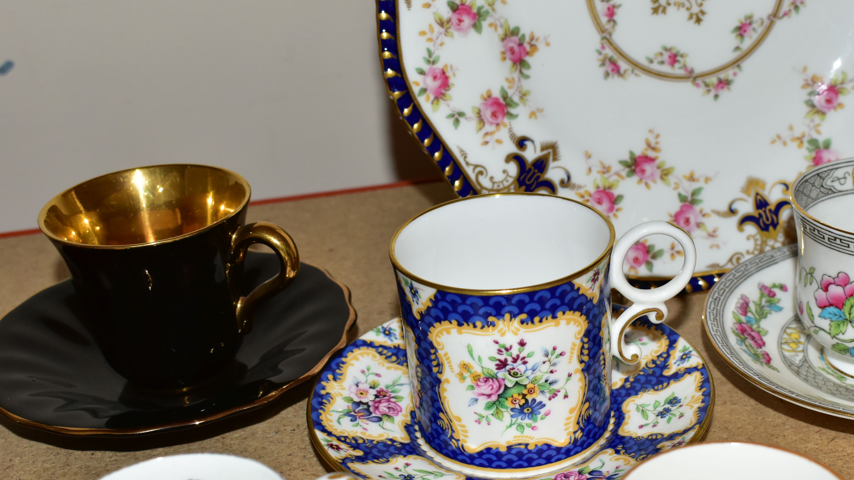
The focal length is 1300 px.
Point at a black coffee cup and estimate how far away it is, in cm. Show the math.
Pixel: (163, 268)
Opposite edges: (105, 177), (226, 364)
Span in pixels = √((226 − 105)² + (364 − 177)²) = 223 px
Physical span ≈ 6.5 cm
Depth = focal length × physical span ÷ span in pixels = 1300 × 6.5 ÷ 223 = 37.9 cm
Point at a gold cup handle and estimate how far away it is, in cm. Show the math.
Pixel: (270, 284)
Opposite edges: (247, 331), (271, 223)
Span in pixels = √((271 − 247)² + (331 − 223)²) = 111 px
Physical span ≈ 3.3 cm
Depth = focal length × physical span ÷ span in pixels = 1300 × 3.3 ÷ 111 = 38.6 cm
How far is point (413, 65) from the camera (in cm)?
40.1
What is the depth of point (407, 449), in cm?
36.2
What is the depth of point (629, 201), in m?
0.43
